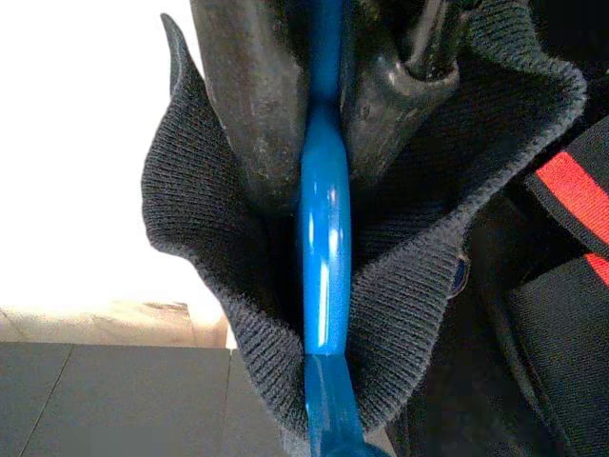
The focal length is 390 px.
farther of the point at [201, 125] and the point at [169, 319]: the point at [169, 319]
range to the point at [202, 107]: 8.1 cm
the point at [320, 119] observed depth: 6.5 cm
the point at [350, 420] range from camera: 6.6 cm
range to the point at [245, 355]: 7.3 cm
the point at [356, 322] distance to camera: 8.2 cm
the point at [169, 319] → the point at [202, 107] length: 95.5 cm
